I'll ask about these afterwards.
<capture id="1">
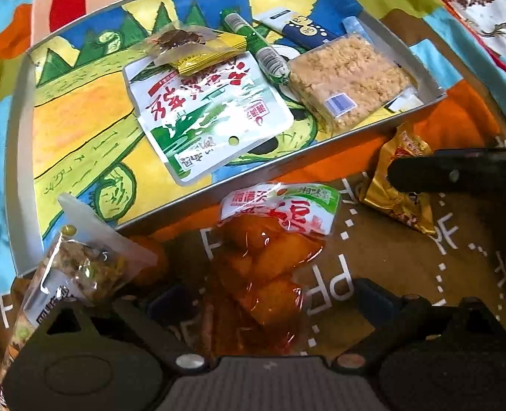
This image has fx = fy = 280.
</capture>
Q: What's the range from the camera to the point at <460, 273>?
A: 0.143 meters
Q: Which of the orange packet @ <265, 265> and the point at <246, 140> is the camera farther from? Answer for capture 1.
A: the point at <246, 140>
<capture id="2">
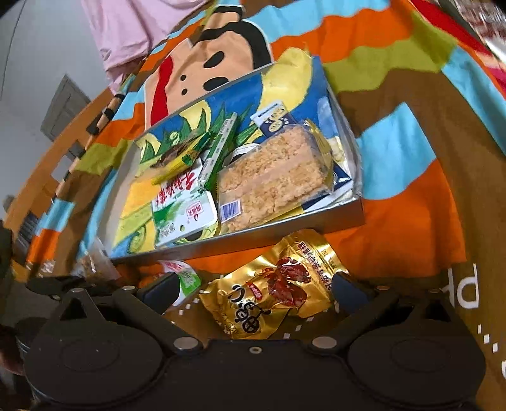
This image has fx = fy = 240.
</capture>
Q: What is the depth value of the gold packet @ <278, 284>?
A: 0.158 meters
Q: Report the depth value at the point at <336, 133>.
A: 0.191 meters
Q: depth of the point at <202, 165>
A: 0.245 meters
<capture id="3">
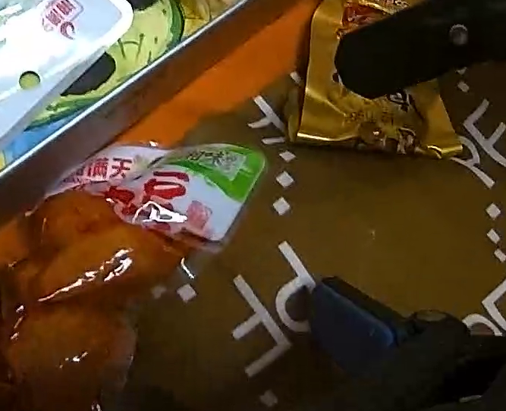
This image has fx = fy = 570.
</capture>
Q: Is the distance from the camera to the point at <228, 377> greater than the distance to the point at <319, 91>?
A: no
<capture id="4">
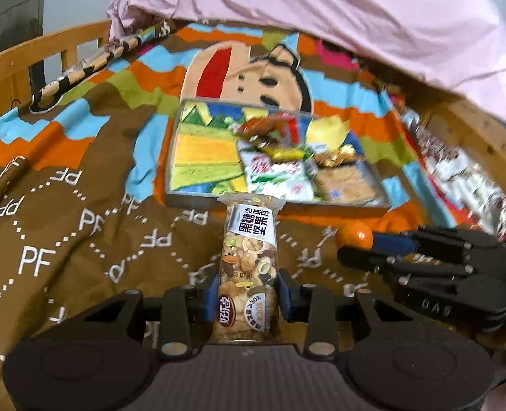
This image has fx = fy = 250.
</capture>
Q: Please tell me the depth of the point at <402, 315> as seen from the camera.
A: 0.071 meters
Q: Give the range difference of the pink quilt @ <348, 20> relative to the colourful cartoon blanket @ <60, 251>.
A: 0.397 meters
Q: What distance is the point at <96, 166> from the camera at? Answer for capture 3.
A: 0.171 meters
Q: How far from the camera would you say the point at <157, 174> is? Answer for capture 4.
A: 0.319 meters
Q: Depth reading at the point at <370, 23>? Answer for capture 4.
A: 0.542 meters
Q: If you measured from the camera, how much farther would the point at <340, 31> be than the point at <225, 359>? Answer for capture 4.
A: 0.525 meters
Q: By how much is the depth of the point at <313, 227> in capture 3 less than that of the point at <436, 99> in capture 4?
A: 0.475 meters
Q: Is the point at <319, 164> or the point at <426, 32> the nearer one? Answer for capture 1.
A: the point at <319, 164>
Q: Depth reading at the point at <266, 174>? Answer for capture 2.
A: 0.190 meters
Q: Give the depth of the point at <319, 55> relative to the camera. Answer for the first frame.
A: 0.197 meters
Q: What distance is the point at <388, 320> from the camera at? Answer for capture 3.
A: 0.112 meters
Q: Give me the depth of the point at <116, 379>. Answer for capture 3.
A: 0.142 meters
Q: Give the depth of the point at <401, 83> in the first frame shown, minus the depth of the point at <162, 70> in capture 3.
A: 0.025 meters
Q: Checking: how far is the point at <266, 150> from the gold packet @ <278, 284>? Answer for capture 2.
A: 0.116 meters
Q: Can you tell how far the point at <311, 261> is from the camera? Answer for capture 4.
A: 0.292 meters
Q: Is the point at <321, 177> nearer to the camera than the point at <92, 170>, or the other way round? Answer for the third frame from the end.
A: the point at <321, 177>
